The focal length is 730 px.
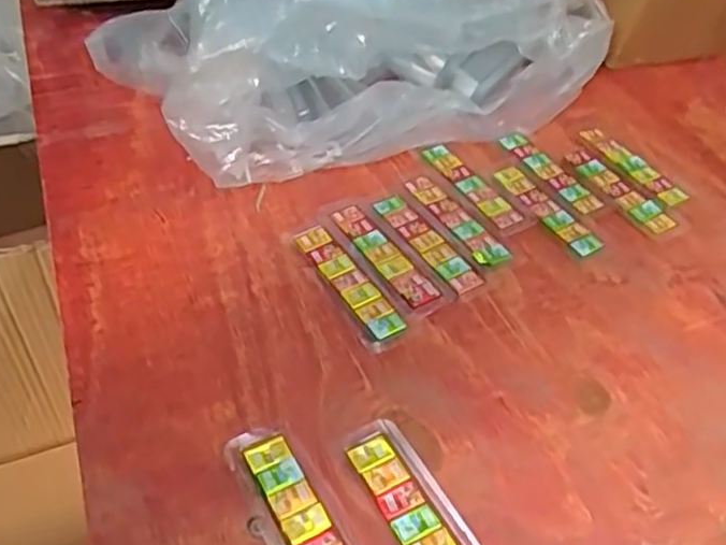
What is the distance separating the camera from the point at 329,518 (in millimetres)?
421

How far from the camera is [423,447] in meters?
0.461

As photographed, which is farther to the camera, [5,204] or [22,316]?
[5,204]

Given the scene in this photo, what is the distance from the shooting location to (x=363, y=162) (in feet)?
2.188

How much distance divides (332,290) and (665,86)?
0.481 meters

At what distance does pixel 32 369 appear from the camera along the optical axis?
2.548ft

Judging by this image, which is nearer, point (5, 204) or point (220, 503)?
point (220, 503)

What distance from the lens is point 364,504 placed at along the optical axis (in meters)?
0.429

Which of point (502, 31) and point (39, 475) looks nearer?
point (502, 31)

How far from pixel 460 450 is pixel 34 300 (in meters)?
0.461

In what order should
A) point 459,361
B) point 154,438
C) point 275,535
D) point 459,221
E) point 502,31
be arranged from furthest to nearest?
point 502,31, point 459,221, point 459,361, point 154,438, point 275,535

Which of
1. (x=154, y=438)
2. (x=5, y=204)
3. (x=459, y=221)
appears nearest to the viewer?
(x=154, y=438)

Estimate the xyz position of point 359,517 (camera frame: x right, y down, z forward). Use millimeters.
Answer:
(-2, 141, 423)

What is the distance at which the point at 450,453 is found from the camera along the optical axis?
1.507 feet

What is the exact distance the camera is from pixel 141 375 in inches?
19.47

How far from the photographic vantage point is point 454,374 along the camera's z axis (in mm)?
503

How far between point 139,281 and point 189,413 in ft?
0.433

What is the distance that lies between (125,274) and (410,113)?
11.76 inches

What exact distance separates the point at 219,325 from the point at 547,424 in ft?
0.775

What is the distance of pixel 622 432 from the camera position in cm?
47.6

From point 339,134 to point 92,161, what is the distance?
216 millimetres

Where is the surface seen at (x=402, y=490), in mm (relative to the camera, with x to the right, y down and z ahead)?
(23, 129, 433)

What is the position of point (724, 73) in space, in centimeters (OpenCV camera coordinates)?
(41.9, -23.0, 82.7)
